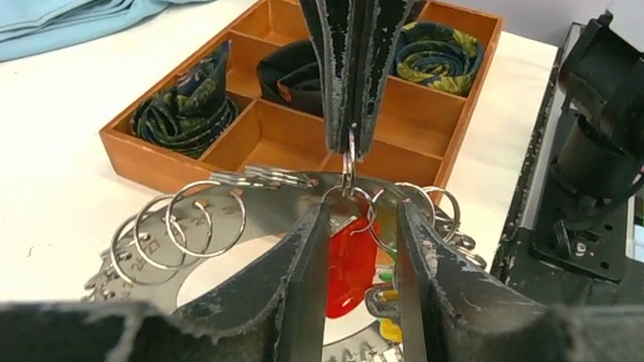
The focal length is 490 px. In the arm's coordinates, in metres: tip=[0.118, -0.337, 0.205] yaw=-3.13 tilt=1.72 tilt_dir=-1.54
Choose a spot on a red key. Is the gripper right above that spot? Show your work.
Red key: pixel (352, 247)
Going straight down, the gripper lands at: (360, 224)
Error right in the picture ~ -0.002 m
Error up in the picture ~ -0.002 m
Picture right, in the arm's axes = (cos(yaw), sin(yaw)) = (cos(-3.13), sin(-3.13)) = (-1.000, -0.012)
Picture up, in the arm's axes = (-sin(yaw), cos(yaw)) = (0.012, -1.000)
Move = error right * picture right + error up * picture up = -0.002 * (-1.000, -0.012) + (-0.002) * (0.012, -1.000) = (0.002, 0.002) m
Target = tip + move = (0.118, -0.337) + (0.002, 0.002) = (0.120, -0.335) m
Length of the move = sqrt(0.002**2 + 0.002**2) = 0.003 m
Lined up (within 0.02 m)? 0.003 < 0.02, so yes
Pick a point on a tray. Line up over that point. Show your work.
Tray: pixel (421, 126)
Going straight down, the gripper lands at: (360, 224)
Error right in the picture ~ 0.063 m
Error up in the picture ~ 0.260 m
Picture right, in the arm's axes = (cos(yaw), sin(yaw)) = (cos(-3.13), sin(-3.13)) = (-1.000, -0.012)
Picture up, in the arm's axes = (-sin(yaw), cos(yaw)) = (0.012, -1.000)
Move = error right * picture right + error up * picture up = 0.063 * (-1.000, -0.012) + 0.260 * (0.012, -1.000) = (-0.060, -0.261) m
Target = tip + move = (0.118, -0.337) + (-0.060, -0.261) = (0.058, -0.598) m
Length of the move = sqrt((-0.060)**2 + (-0.261)**2) = 0.268 m
Lined up before the move (within 0.02 m)? 0.268 >= 0.02, so no
